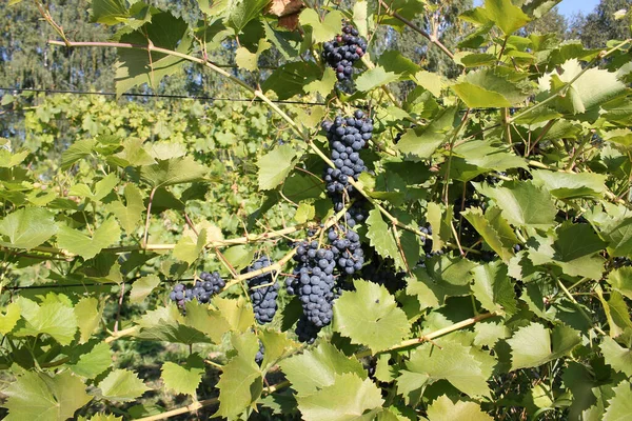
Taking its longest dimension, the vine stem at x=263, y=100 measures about 0.7 m.
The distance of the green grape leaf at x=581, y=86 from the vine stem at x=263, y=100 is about 0.5 m.
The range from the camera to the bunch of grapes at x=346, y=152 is 1.2 m.
